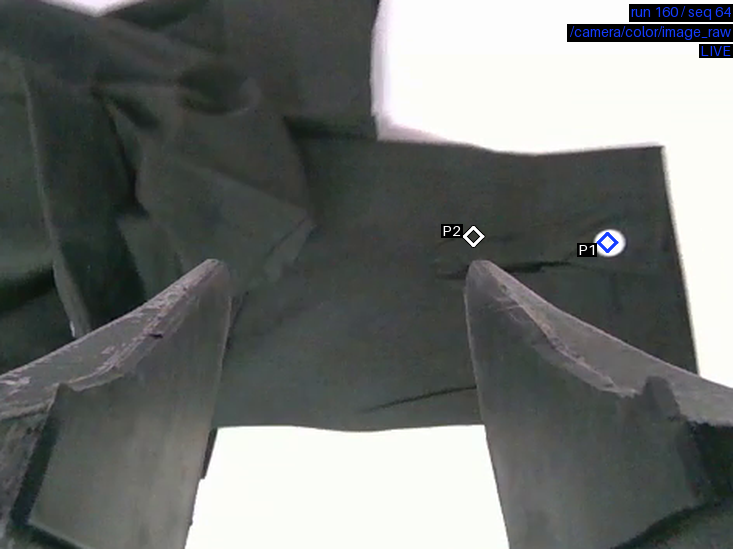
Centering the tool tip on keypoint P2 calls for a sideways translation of 5.9 cm to the right.
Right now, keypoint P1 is 16.5 cm from the gripper tips.
